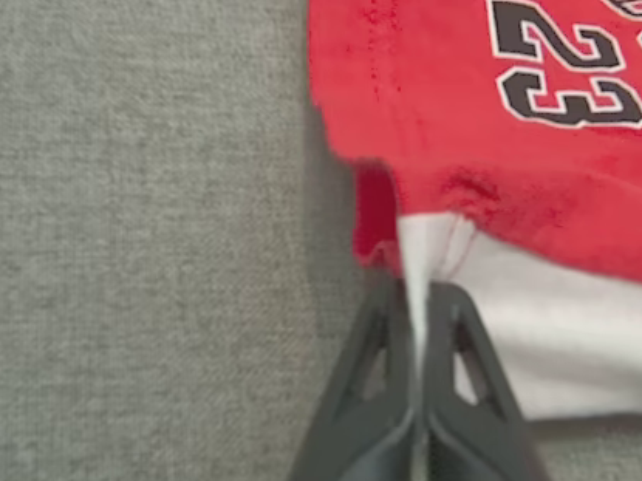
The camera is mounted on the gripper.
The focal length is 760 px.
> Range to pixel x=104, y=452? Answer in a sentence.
Looking through the camera, pixel x=104, y=452 is about 103 mm away.
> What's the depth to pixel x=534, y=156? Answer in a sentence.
Measured from the camera, pixel x=534, y=156 is 137 mm away.
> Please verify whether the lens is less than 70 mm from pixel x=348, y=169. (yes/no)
no
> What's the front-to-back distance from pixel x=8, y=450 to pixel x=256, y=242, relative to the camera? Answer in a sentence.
The extra depth of pixel x=256, y=242 over pixel x=8, y=450 is 21 mm.
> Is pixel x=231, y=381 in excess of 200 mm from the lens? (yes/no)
no
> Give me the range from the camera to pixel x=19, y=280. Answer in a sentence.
In camera coordinates, pixel x=19, y=280 has a depth of 111 mm.
